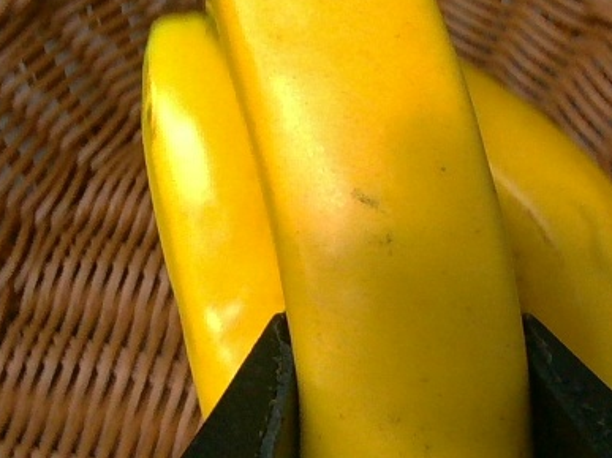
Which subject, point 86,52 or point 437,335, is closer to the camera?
point 437,335

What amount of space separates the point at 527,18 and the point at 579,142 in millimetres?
43

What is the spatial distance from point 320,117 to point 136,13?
133 millimetres

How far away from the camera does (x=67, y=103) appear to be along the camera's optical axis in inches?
7.67

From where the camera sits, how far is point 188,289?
0.421ft

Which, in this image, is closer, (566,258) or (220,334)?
(220,334)

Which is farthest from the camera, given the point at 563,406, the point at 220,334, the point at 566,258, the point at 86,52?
the point at 86,52

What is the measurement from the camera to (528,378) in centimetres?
8.6

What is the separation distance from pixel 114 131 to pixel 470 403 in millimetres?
166

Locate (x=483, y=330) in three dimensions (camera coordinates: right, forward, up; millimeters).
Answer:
(22, 80, -13)

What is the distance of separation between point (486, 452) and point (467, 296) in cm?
1.9

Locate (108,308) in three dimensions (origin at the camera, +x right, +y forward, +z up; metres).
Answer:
(-0.060, 0.197, -0.024)

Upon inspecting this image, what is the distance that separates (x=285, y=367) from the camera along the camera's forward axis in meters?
0.086

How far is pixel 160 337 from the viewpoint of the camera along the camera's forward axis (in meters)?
0.195

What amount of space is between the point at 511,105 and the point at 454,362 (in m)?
0.119

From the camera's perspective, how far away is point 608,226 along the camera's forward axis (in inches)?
6.40

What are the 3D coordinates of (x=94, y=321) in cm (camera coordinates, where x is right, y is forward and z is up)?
(-6.5, 19.7, -2.8)

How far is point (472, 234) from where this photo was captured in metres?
0.081

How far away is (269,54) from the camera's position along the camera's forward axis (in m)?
0.085

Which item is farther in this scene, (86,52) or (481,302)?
(86,52)

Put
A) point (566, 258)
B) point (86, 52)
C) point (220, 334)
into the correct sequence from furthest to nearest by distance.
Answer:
point (86, 52)
point (566, 258)
point (220, 334)

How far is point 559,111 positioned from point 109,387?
164mm

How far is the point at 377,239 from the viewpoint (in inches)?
3.07
